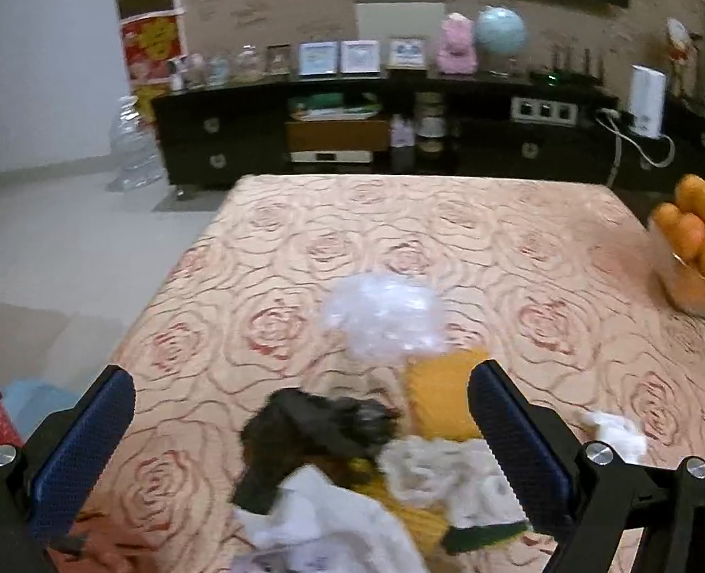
How far back from the lens is the black crumpled wrapper? Answer 'not visible' if you can't see it. 0.207 meters
How far does the camera sit from the small white scrap at (615, 433)? Answer 'not visible' if you can't see it. 0.238 meters
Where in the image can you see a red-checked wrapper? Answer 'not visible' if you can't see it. not visible
What's the distance from my viewpoint to the surface at (447, 561)? 0.206 meters
How distant is the table at (605, 349) from the surface at (37, 137)? Answer 'not visible' if you can't see it. 2.828 meters
